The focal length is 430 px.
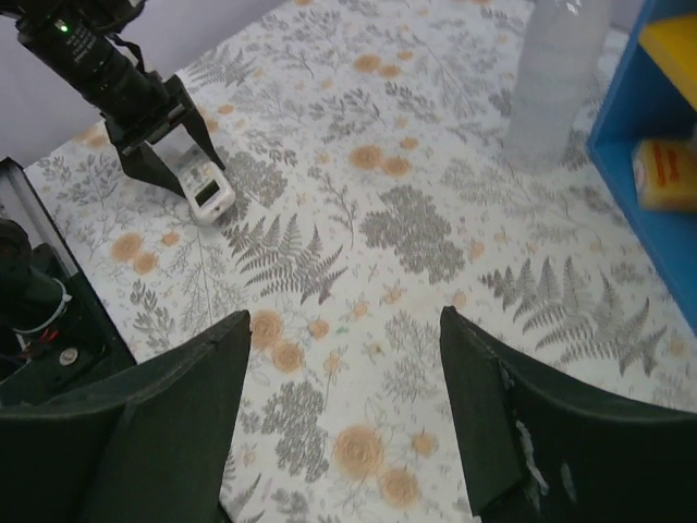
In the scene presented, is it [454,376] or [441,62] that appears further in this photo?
[441,62]

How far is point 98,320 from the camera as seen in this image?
45.6 cm

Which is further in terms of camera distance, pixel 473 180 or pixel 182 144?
pixel 182 144

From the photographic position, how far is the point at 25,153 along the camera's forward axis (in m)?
0.63

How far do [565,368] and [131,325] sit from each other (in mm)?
420

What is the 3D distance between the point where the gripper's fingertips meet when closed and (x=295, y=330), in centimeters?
27.1

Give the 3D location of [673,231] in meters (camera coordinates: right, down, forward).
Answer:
(0.296, -0.032, 0.385)

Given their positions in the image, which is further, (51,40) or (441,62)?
(441,62)

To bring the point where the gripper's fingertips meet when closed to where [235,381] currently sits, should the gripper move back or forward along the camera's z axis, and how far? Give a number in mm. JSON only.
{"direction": "back", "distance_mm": 20}

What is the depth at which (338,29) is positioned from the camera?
656 mm

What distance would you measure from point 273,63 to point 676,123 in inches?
20.35

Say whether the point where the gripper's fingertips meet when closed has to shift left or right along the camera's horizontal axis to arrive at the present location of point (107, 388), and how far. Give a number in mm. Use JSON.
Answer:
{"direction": "left", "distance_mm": 45}

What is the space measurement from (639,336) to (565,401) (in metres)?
0.35

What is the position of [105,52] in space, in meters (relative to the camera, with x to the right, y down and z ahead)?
(-0.227, -0.199, 0.394)

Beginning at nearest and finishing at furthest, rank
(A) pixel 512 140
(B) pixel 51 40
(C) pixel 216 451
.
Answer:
1. (C) pixel 216 451
2. (B) pixel 51 40
3. (A) pixel 512 140

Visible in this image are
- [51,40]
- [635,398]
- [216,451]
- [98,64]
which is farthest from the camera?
[98,64]

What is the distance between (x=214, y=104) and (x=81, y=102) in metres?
0.21

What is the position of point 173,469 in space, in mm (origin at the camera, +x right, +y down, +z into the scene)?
(-35, 41, 85)

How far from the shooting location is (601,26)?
0.33 meters

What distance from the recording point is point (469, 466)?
113mm

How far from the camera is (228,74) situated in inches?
25.47

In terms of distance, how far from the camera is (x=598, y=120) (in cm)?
42.6

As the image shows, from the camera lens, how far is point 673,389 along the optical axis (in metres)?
0.33

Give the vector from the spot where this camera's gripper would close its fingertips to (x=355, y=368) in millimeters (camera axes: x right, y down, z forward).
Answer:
(7, 73, 234)

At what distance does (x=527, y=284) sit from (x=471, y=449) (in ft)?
1.04

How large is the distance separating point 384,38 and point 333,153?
23.2 centimetres

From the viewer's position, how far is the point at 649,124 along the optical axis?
423mm
